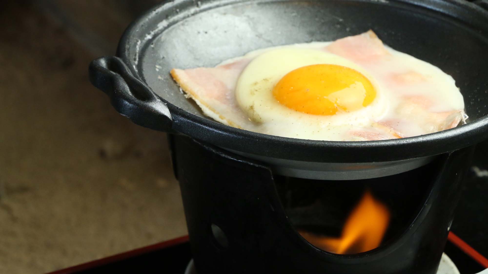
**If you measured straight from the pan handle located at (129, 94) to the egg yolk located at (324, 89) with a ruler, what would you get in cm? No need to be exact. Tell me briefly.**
About 8 cm apart.

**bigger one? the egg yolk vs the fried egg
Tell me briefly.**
The fried egg is the bigger object.

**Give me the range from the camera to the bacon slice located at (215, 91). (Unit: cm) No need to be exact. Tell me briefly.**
About 32 cm from the camera.

